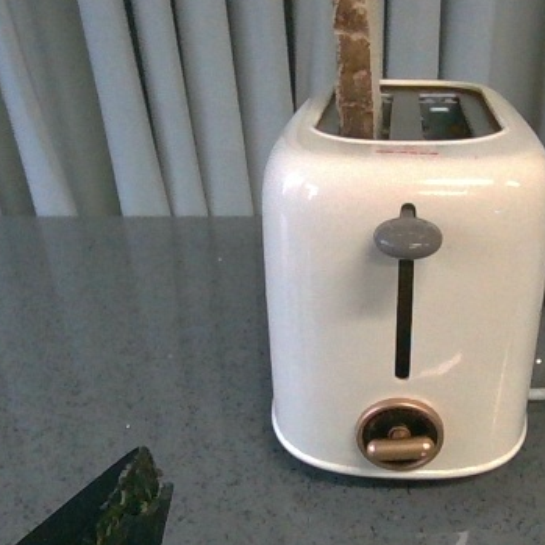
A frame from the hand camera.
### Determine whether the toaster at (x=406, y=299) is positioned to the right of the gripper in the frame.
yes

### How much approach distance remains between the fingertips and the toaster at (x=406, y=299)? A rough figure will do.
14 cm along the approach axis.

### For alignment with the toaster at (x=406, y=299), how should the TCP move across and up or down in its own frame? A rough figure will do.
You'd move 1 cm right and 5 cm down.

